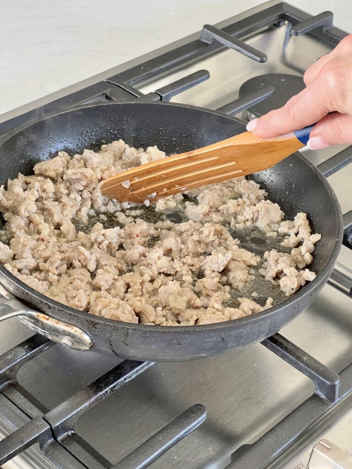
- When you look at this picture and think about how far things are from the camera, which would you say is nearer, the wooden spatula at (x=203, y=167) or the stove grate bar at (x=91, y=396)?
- The stove grate bar.
